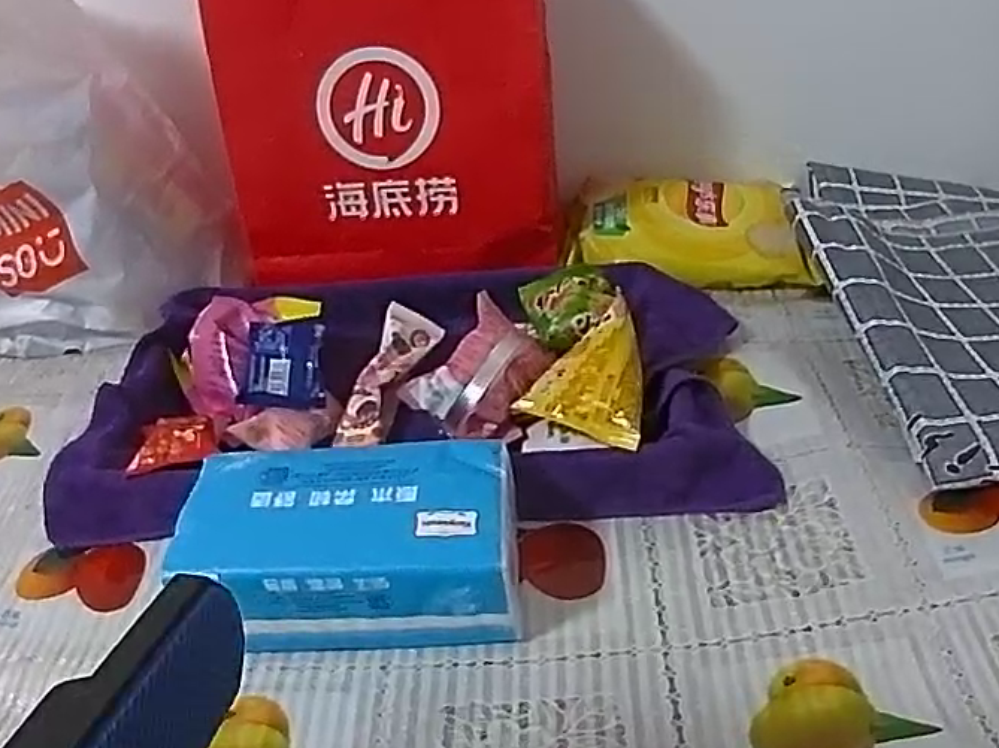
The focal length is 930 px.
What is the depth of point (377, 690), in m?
0.368
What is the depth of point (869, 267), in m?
0.592
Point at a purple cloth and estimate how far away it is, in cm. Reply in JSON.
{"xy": [695, 463], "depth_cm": 45.9}
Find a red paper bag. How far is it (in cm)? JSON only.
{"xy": [380, 58], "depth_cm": 55.7}
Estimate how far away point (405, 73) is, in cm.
56.4
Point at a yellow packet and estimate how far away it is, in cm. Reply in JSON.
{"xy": [587, 388], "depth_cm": 46.8}
